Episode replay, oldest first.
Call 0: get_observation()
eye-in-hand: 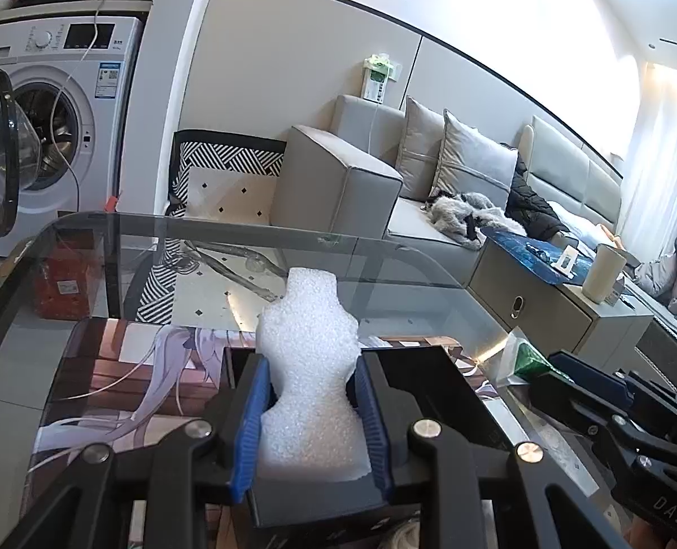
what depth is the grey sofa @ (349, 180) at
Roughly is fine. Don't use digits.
nine hundred thirty-one millimetres
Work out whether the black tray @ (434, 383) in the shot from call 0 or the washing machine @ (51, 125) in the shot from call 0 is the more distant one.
the washing machine
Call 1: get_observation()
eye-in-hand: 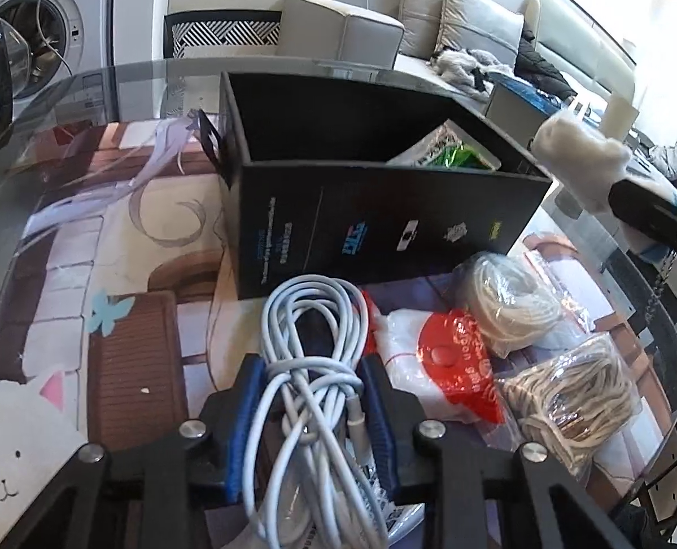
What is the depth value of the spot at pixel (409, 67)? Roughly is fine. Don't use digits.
one thousand seventy-five millimetres
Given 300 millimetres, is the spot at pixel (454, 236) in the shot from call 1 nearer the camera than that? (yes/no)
yes
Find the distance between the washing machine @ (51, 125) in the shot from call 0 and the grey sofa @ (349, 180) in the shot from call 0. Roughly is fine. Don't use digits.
nine hundred twenty-seven millimetres
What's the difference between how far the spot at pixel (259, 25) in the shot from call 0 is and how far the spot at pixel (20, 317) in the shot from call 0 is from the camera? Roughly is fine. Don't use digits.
nine hundred eighty-eight millimetres
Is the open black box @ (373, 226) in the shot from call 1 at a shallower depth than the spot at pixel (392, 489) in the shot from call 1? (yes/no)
no
